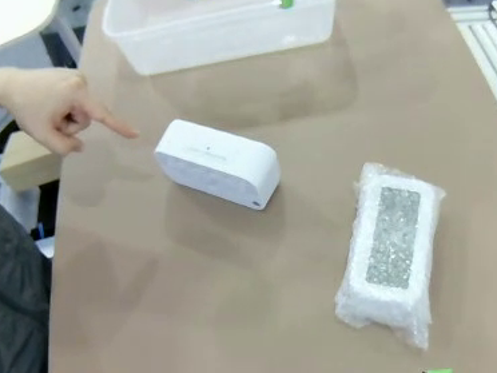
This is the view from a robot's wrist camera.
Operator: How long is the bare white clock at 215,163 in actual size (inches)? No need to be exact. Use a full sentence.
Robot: The longest measurement of the bare white clock at 215,163 is around 6 inches.
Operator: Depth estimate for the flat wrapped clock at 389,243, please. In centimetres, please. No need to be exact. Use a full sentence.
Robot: The flat wrapped clock at 389,243 is at a depth of 46 centimetres.
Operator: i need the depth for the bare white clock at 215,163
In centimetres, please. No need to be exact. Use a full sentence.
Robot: The camera is separated from the bare white clock at 215,163 by 50 centimetres.
